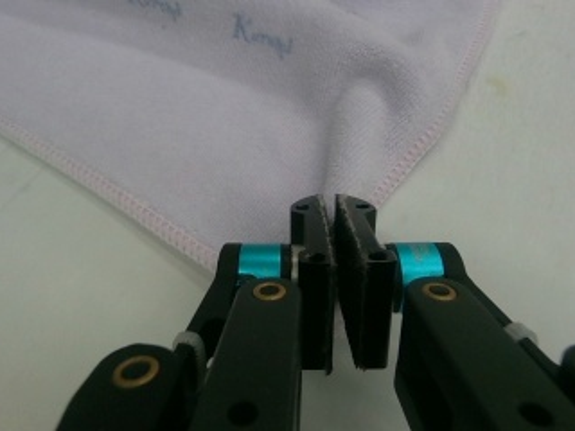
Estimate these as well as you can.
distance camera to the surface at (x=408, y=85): 13.1cm
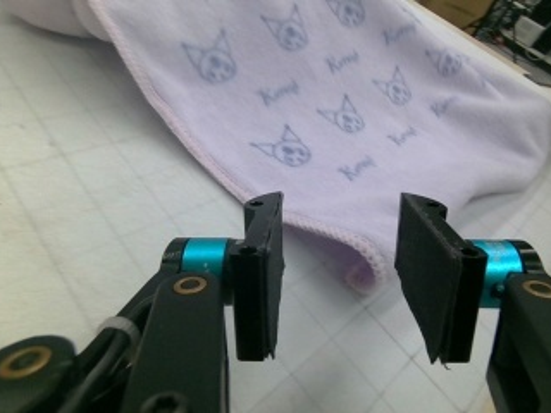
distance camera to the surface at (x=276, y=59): 22.3cm
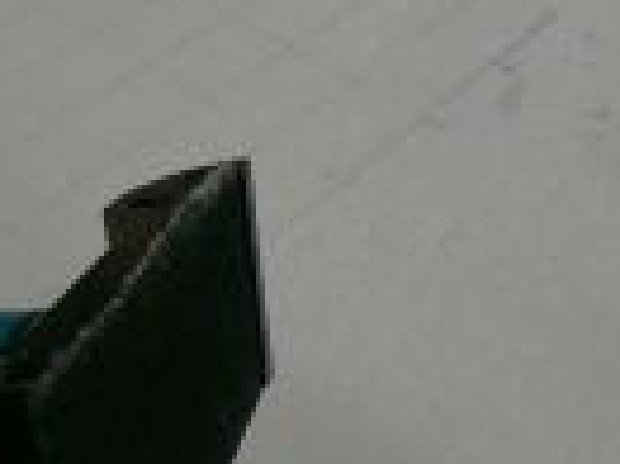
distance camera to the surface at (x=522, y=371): 16.7cm
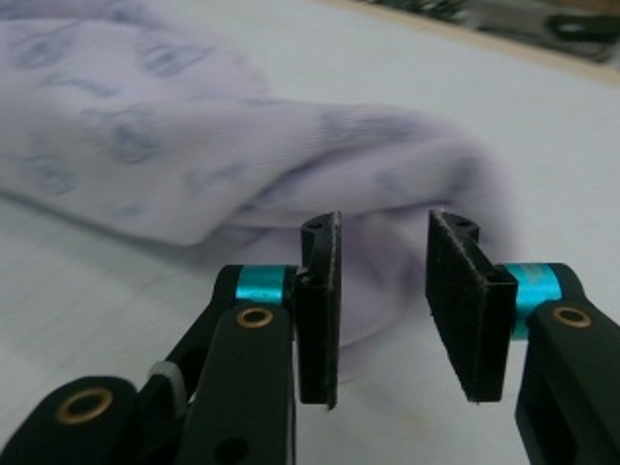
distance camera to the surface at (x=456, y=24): 180.4cm
